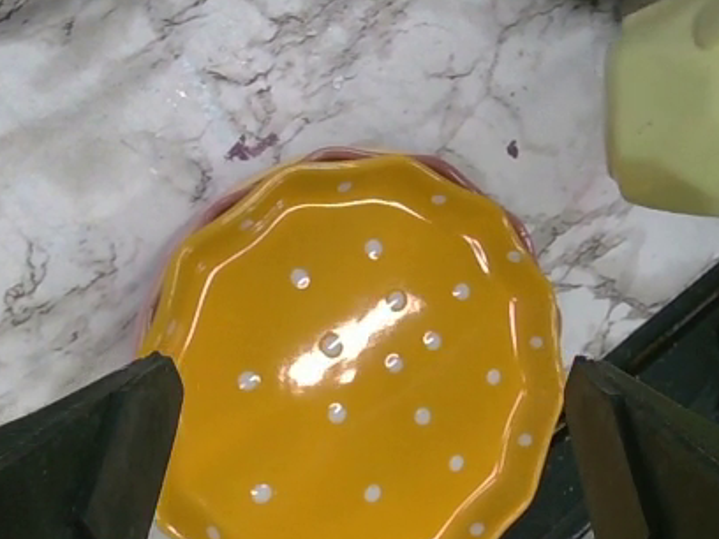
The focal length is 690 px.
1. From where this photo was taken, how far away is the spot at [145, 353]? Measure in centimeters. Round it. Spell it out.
twenty-five centimetres
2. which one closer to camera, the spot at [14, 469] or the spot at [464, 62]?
the spot at [14, 469]
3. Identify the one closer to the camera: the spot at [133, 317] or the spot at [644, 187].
the spot at [644, 187]
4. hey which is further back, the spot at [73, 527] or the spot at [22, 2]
the spot at [22, 2]
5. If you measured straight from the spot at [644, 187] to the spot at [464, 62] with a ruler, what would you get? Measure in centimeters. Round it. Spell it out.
seventeen centimetres
